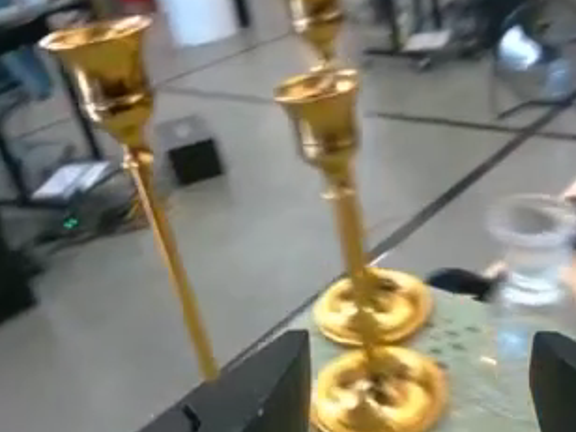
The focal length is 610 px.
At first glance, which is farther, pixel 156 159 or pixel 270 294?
pixel 156 159

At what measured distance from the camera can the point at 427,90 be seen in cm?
385.5

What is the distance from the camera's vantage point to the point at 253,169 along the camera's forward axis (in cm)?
329.8

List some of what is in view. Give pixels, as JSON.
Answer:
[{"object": "gold holders", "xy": [367, 330]}]

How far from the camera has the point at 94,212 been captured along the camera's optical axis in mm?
3106

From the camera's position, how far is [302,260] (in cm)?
238.8

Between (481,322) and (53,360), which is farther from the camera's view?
(53,360)

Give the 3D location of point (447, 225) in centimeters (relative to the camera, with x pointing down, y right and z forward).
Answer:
(3.8, 65.5, 241.3)

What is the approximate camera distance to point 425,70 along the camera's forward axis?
13.830 feet

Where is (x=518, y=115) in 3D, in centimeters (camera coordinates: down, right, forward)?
(-56.0, 127.9, 324.3)

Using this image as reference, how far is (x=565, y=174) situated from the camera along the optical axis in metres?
2.558

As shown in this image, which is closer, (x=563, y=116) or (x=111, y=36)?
(x=111, y=36)

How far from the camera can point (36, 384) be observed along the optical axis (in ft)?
6.777

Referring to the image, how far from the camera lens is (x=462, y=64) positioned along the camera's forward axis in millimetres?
4182

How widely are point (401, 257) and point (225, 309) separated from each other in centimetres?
68.2

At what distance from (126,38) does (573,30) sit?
357.8cm

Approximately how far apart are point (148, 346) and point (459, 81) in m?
2.720

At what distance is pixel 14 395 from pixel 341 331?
6.552 feet
